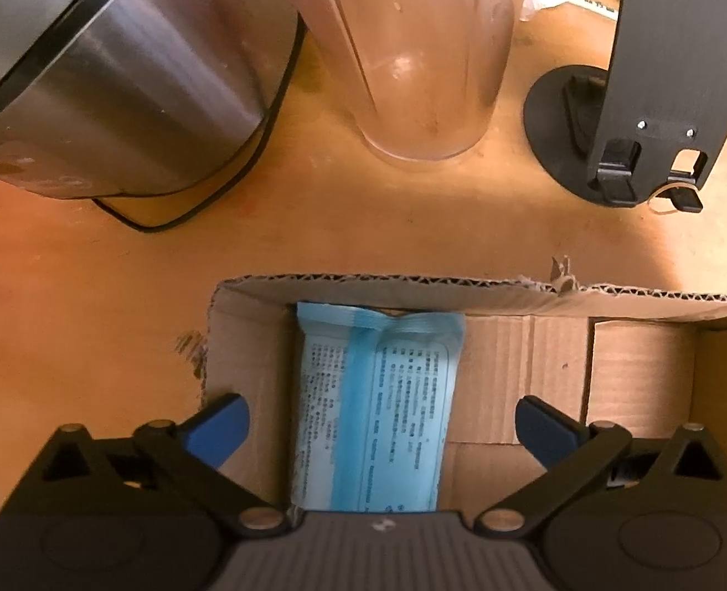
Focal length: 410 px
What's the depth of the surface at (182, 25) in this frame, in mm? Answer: 111 mm, roughly.
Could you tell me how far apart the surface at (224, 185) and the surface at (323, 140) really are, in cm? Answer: About 6.0 cm apart.
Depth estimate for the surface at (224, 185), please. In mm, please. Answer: 209 mm.
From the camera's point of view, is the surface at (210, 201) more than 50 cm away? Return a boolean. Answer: false
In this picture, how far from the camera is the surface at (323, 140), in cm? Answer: Close to 21.6 cm.
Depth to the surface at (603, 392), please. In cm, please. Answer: Close to 17.1 cm.
